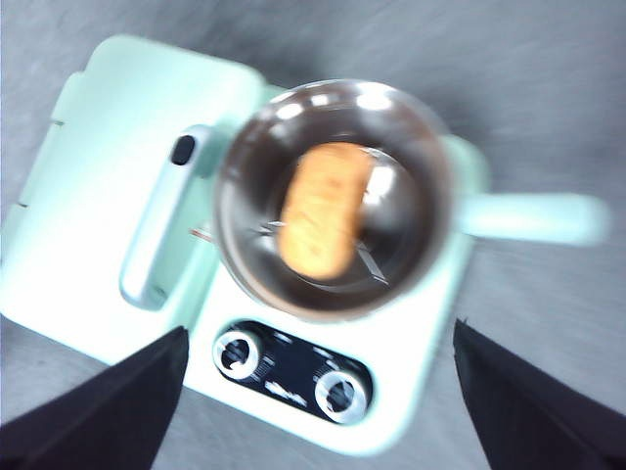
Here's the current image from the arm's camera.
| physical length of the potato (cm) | 9.0 |
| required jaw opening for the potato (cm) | 5.0 |
